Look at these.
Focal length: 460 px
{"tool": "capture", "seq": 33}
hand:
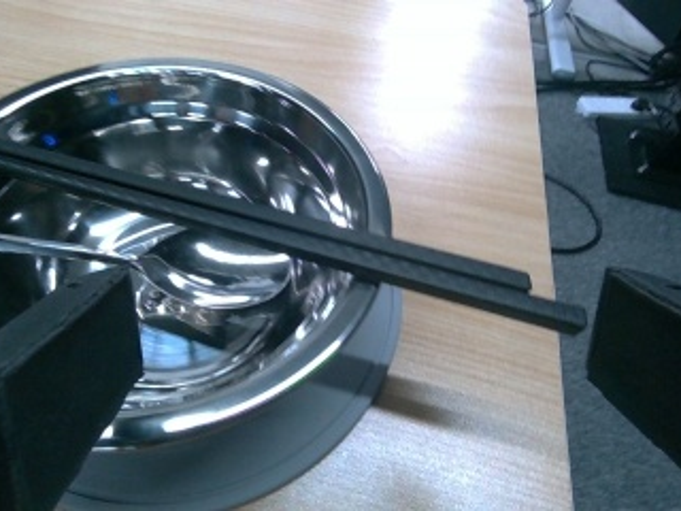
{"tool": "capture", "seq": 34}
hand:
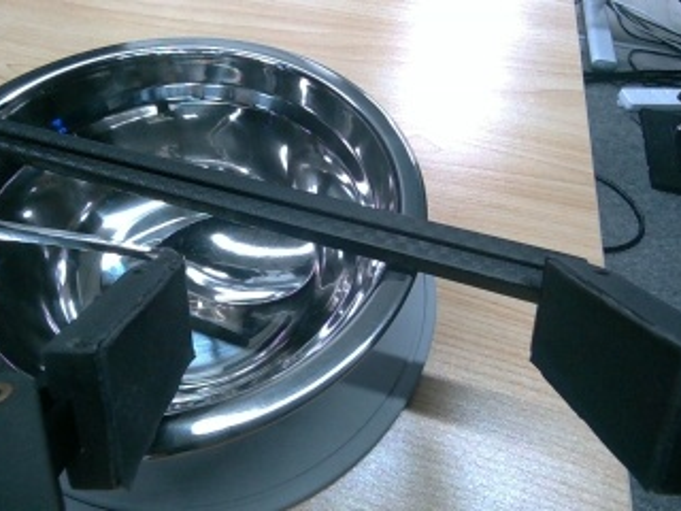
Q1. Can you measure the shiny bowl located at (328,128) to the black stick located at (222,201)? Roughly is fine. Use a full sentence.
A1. The distance from the shiny bowl located at (328,128) to the black stick located at (222,201) is 0.07 meters.

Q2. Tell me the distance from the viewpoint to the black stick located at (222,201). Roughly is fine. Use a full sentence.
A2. Measured from the camera, the black stick located at (222,201) is 0.10 meters away.

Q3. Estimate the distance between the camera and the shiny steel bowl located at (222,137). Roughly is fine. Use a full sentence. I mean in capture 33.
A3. From the lens, the shiny steel bowl located at (222,137) is about 0.18 meters away.

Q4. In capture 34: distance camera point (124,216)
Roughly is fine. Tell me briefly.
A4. The range from the camera to point (124,216) is 0.15 meters.

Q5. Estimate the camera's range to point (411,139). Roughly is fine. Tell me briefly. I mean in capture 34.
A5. The camera sees point (411,139) at a depth of 0.21 meters.

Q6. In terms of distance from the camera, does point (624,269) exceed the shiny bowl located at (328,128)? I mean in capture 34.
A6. yes

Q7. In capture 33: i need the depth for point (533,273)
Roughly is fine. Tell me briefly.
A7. The z-distance from the camera to point (533,273) is 0.20 meters.

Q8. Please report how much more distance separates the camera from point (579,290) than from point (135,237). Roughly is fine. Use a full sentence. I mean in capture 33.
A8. The depth of point (579,290) exceeds that of point (135,237) by 0.84 meters.

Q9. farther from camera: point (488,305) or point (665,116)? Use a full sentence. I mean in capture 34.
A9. Out of point (488,305) and point (665,116), the one further from the camera is point (665,116).

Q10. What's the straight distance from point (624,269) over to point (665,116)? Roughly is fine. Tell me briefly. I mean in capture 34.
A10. distance from point (624,269) to point (665,116) is roughly 0.57 meters

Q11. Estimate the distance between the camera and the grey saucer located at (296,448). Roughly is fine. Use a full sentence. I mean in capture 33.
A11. The range from the camera to the grey saucer located at (296,448) is 0.14 meters.

